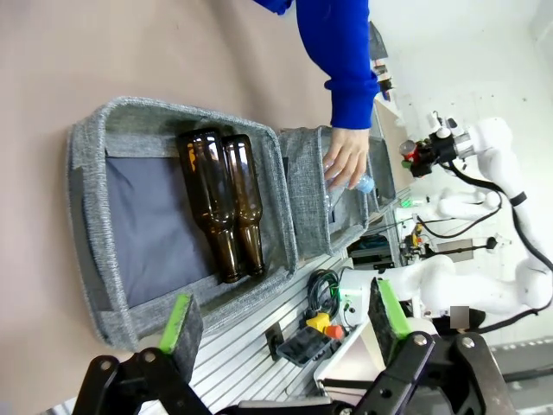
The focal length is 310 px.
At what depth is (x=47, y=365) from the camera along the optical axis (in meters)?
0.21

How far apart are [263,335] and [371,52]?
5.716ft

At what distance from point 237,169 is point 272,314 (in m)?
0.45

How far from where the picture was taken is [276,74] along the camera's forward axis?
628 millimetres

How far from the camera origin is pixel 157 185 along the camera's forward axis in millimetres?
342

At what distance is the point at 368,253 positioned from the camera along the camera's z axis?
6.915 feet

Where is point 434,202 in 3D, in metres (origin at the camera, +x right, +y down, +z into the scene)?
(1.051, -0.067, 1.911)

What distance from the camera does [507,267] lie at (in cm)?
248.1

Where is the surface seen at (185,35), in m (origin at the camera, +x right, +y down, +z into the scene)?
(-0.138, -0.271, 0.413)

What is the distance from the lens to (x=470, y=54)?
2241 mm

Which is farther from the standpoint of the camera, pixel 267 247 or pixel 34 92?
pixel 267 247

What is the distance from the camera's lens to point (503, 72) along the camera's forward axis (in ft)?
6.91

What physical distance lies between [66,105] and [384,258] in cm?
206.7

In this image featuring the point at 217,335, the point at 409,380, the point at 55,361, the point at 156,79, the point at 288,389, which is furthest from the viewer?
the point at 288,389

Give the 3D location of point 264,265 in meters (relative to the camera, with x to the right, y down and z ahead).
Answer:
(-0.016, 0.076, 0.444)

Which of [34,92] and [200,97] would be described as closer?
[34,92]

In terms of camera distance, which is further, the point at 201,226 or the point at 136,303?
the point at 201,226

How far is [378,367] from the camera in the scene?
1.04 metres

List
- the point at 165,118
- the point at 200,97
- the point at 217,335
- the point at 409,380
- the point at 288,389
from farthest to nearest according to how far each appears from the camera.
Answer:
the point at 288,389, the point at 217,335, the point at 200,97, the point at 165,118, the point at 409,380

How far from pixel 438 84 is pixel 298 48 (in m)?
2.43

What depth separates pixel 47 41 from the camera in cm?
23.3

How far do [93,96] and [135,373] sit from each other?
308 millimetres

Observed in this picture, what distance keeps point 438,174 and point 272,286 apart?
2707 mm
